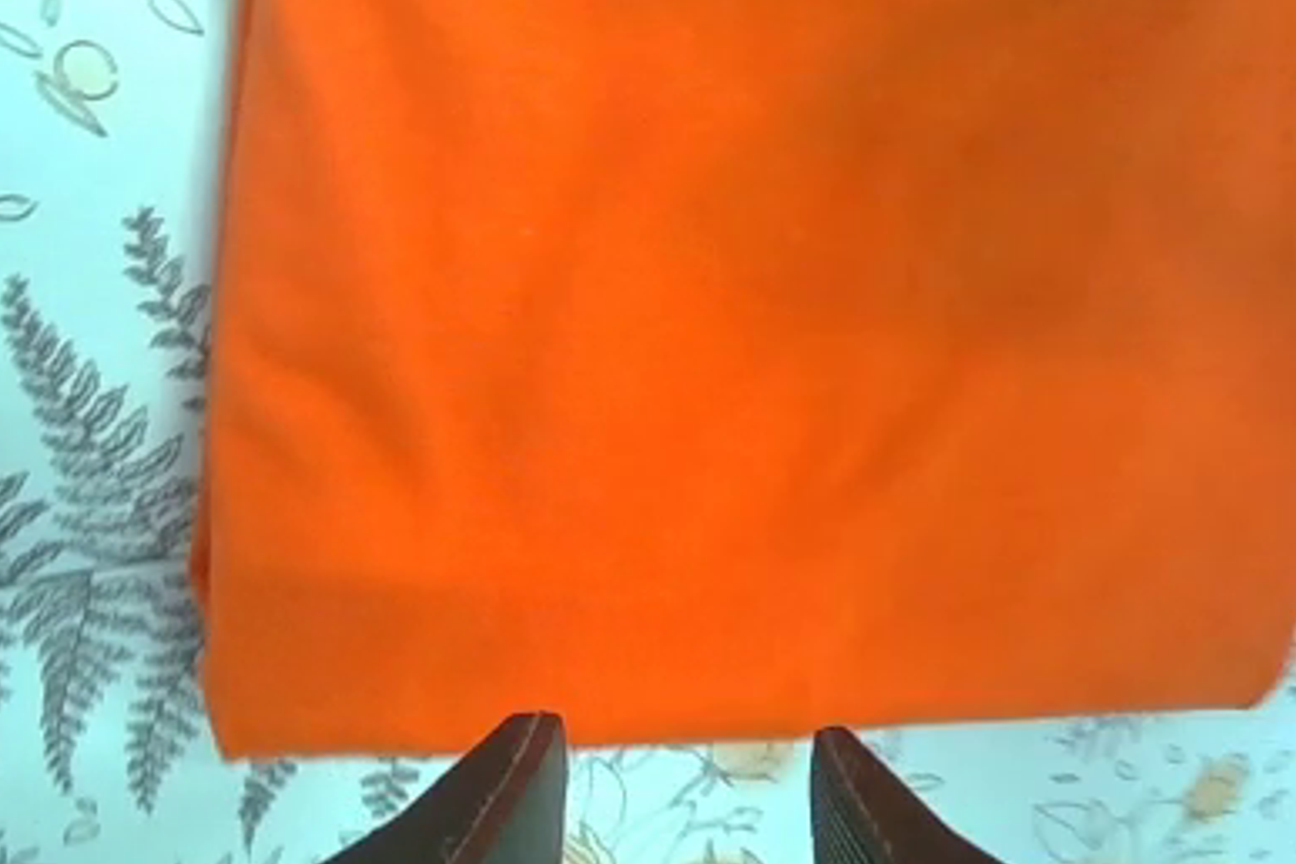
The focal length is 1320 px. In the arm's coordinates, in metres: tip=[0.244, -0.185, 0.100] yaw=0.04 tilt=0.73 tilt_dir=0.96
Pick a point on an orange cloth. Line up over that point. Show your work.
Orange cloth: pixel (805, 222)
Spot straight below the gripper: (480, 593)
Gap right in the image ≈ 0.058 m
Gap up in the image ≈ 0.054 m
Image right, in the arm's axes = (cos(yaw), sin(yaw)) = (cos(0.04), sin(0.04)) = (0.999, 0.040)
Image up, in the arm's axes = (-sin(yaw), cos(yaw)) = (-0.040, 0.999)
Move = gap right * image right + gap up * image up = 0.058 * (0.999, 0.040) + 0.054 * (-0.040, 0.999) = (0.056, 0.056) m
New position = tip + move = (0.244, -0.185) + (0.056, 0.056) = (0.300, -0.129) m
Length of the move = sqrt(0.056^2 + 0.056^2) = 0.079 m
Lined up to begin with (within 0.02 m)? 0.079 >= 0.02, so no
